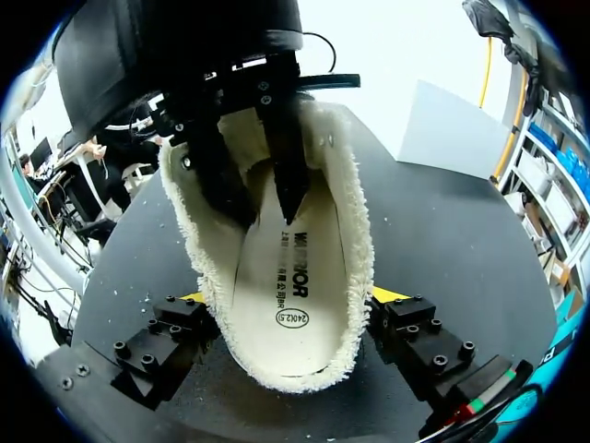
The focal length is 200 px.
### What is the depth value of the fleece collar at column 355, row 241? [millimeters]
81 millimeters.

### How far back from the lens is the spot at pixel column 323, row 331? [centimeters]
8.5 centimeters.

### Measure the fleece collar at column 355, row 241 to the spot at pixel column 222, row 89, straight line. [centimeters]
9.3 centimeters.

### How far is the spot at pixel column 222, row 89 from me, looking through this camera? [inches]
2.8 inches.

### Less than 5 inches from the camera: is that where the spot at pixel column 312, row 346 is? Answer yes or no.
Yes.

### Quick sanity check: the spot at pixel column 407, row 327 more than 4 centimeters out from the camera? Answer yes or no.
Yes.

